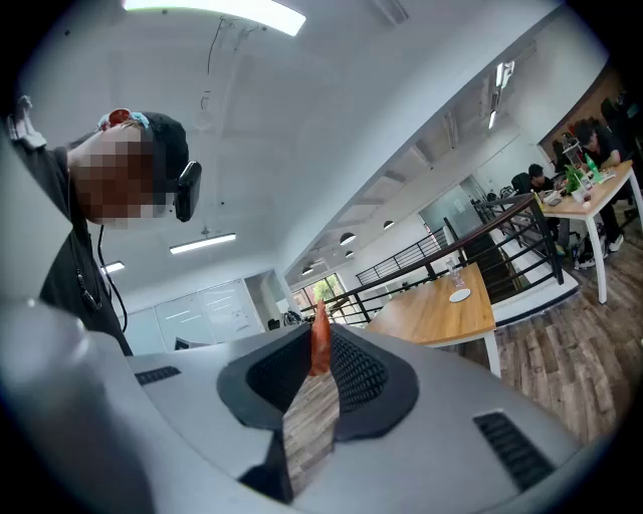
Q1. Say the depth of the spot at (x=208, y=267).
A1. 9.9 feet.

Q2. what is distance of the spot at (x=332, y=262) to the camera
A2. 25.1 feet.

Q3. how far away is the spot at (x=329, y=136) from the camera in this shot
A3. 6.2 feet.

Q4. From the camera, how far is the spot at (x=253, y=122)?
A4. 5.6 feet.

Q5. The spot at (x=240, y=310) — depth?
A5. 10.0 feet.

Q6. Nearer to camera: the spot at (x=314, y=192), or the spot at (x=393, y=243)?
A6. The spot at (x=314, y=192).

